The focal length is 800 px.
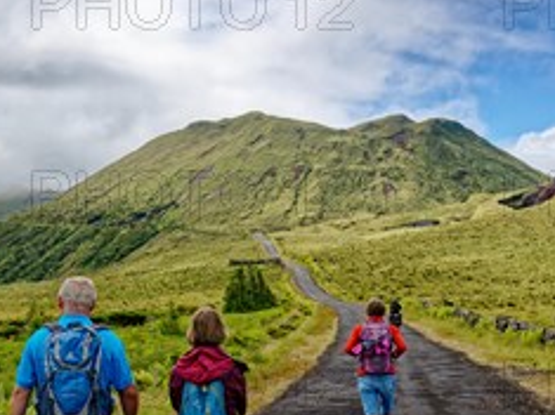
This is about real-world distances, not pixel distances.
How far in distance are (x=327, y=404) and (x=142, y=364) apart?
16813 mm

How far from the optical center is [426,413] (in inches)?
630

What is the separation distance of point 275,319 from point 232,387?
4942 cm

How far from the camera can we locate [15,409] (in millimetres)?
6345

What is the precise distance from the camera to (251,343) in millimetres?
35684

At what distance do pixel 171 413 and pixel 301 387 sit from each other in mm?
4845

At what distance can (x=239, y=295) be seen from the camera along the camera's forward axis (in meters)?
71.9

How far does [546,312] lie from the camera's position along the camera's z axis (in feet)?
143

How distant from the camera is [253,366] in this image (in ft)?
87.6

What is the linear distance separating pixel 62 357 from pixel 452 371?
19161mm

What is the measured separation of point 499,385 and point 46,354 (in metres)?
16.2

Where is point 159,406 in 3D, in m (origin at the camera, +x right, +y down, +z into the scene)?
(-2.80, 4.75, 18.66)

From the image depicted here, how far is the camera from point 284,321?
166 ft

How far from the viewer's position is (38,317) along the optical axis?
72.1 meters

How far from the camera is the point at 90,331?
20.9 feet

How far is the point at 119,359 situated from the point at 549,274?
70.7 meters

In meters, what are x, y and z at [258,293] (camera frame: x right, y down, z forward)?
(-1.78, 8.06, 73.42)

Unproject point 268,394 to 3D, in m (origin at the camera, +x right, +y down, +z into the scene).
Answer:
(-0.25, 4.79, 20.07)
